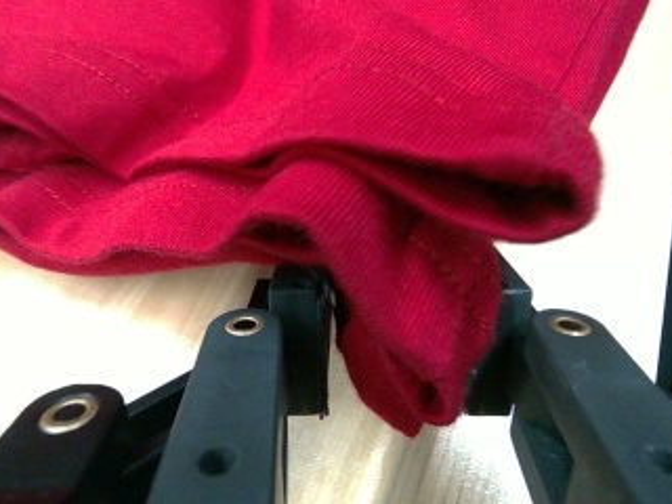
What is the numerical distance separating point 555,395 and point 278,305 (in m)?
0.046

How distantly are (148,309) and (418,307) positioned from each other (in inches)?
3.52

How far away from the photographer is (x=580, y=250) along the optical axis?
0.418ft

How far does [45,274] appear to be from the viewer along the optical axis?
138mm

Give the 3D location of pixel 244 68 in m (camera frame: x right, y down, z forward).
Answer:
(-0.024, -0.048, 0.119)

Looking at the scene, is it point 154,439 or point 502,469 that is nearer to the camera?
point 154,439

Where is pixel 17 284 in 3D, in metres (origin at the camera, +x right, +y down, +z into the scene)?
(-0.096, 0.010, 0.138)

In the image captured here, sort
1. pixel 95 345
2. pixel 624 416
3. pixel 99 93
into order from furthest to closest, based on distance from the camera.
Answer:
1. pixel 95 345
2. pixel 99 93
3. pixel 624 416

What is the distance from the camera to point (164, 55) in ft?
0.356

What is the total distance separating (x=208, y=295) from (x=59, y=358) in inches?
1.72

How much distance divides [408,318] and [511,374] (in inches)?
1.02

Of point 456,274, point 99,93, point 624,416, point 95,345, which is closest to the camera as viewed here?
point 624,416

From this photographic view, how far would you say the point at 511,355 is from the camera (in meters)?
0.080

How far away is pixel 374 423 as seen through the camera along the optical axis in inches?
4.37

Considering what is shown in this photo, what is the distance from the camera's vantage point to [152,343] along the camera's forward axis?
125 millimetres

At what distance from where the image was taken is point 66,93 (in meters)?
0.098

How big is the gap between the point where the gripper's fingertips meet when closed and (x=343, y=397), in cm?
3.1

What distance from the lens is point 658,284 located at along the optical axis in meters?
0.121

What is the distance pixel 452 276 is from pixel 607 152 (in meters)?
0.102

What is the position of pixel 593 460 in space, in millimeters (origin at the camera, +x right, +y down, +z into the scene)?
(30, 24, 52)

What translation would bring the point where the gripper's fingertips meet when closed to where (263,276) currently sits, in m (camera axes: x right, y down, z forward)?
(-0.032, -0.001, 0.017)

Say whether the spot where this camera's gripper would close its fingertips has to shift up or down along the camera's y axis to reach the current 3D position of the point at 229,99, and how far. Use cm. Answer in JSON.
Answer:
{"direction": "up", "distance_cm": 4.6}

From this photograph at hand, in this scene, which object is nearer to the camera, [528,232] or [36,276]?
[528,232]

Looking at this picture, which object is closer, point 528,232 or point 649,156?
point 528,232

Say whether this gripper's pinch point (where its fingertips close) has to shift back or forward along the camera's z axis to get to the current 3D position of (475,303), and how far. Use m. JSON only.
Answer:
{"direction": "back", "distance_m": 0.038}

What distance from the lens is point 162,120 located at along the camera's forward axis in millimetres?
105

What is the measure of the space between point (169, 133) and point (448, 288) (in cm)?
7.3
